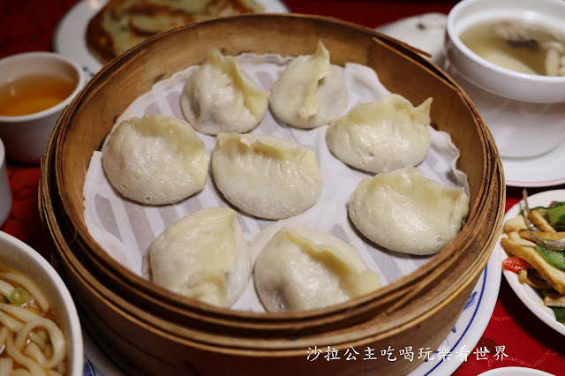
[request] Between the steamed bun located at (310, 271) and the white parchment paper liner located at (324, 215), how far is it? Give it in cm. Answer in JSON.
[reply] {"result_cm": 5.6}
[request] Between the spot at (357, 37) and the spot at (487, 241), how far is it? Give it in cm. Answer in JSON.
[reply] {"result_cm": 18.9}
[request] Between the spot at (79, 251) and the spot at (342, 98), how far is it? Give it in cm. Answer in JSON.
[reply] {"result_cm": 21.9}
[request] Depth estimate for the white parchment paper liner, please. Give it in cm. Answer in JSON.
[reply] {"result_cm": 45.3}
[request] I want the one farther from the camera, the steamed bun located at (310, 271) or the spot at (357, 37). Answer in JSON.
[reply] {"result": "spot at (357, 37)"}
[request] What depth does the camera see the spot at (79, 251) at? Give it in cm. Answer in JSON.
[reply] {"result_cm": 38.2}
